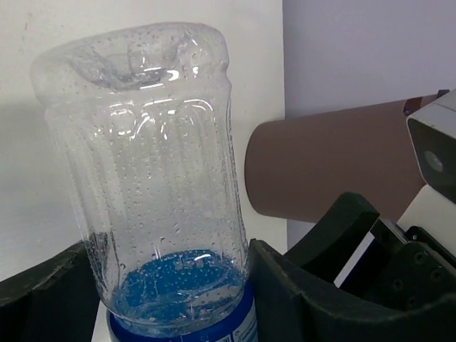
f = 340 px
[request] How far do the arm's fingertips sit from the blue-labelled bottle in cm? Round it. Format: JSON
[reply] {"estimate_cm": 4}
